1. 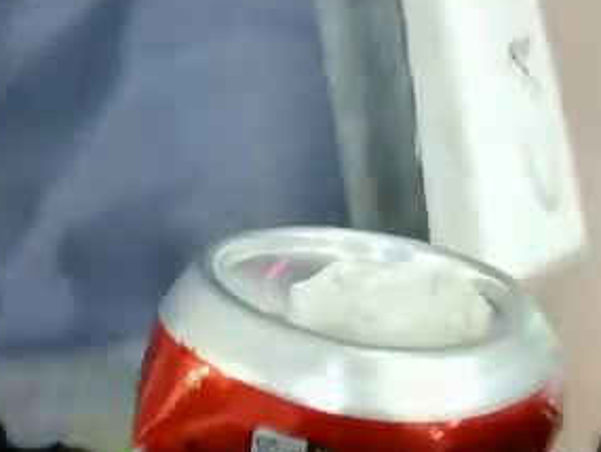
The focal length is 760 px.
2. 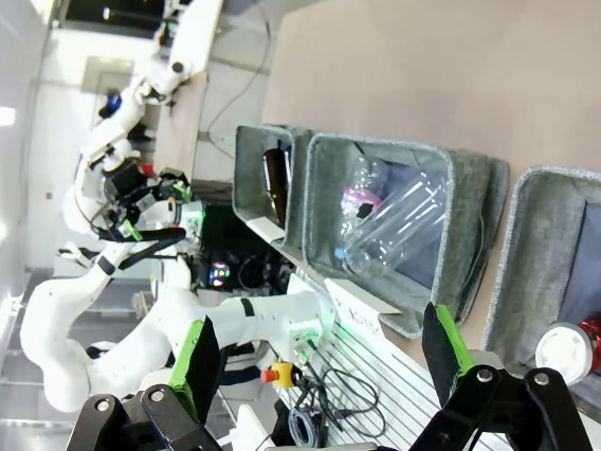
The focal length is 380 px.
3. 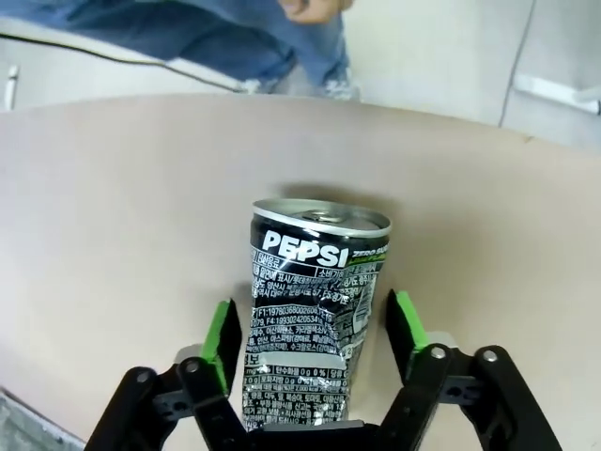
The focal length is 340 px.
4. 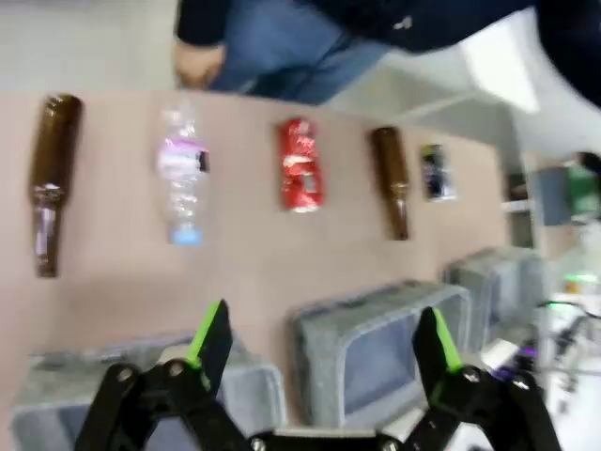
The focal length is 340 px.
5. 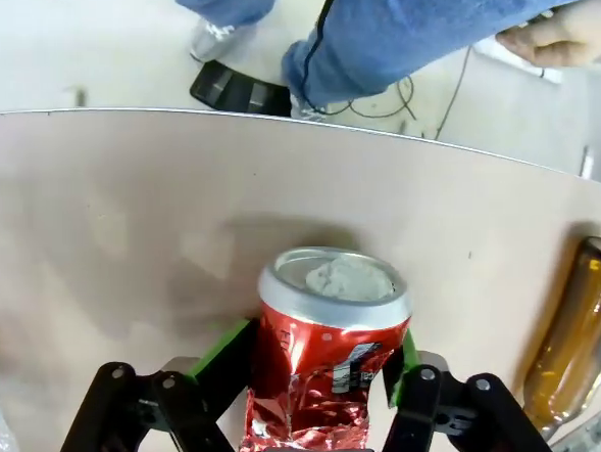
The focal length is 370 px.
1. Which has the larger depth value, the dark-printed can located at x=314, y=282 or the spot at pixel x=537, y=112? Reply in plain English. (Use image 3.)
For the dark-printed can located at x=314, y=282 versus the spot at pixel x=537, y=112, the deeper object is the spot at pixel x=537, y=112.
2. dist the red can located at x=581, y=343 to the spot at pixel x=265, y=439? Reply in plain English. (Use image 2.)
A straight line from the red can located at x=581, y=343 to the spot at pixel x=265, y=439 would be 101.7 cm long.
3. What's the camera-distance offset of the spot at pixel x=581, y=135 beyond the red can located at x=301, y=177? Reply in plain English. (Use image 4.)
From the viewpoint, the spot at pixel x=581, y=135 is farther than the red can located at x=301, y=177 by approximately 165.6 cm.
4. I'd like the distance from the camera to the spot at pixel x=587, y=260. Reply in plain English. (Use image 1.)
The camera is separated from the spot at pixel x=587, y=260 by 27.9 cm.
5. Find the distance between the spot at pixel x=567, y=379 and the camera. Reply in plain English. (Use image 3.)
The distance between the camera and the spot at pixel x=567, y=379 comes out to 13.8 cm.
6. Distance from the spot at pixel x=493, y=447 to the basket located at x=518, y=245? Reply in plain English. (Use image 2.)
distance from the basket located at x=518, y=245 to the spot at pixel x=493, y=447 is roughly 43.2 cm
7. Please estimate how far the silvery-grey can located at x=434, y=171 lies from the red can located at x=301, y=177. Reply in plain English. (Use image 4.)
Between the silvery-grey can located at x=434, y=171 and the red can located at x=301, y=177, the distance is 32.0 cm.
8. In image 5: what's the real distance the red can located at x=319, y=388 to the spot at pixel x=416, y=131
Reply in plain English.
Measured point to point, the red can located at x=319, y=388 and the spot at pixel x=416, y=131 are 105.3 cm apart.
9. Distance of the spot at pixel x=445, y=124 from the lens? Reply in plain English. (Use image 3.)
The distance between the lens and the spot at pixel x=445, y=124 is 13.1 cm.
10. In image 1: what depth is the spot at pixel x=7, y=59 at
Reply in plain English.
The distance between the lens and the spot at pixel x=7, y=59 is 28.0 cm.
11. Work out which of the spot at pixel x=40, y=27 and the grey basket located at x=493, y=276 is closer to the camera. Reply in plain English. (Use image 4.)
In the comparison between the spot at pixel x=40, y=27 and the grey basket located at x=493, y=276, the closer to the camera is the grey basket located at x=493, y=276.
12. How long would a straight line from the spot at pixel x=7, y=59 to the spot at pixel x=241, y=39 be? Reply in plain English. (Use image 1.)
The 3D distance between the spot at pixel x=7, y=59 and the spot at pixel x=241, y=39 comes to 9.3 cm.
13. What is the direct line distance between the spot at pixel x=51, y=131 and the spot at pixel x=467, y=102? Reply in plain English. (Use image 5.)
The spot at pixel x=467, y=102 lies at a distance from the spot at pixel x=51, y=131 of about 119.5 cm.
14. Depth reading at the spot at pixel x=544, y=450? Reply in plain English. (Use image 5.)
The camera is separated from the spot at pixel x=544, y=450 by 6.7 cm.
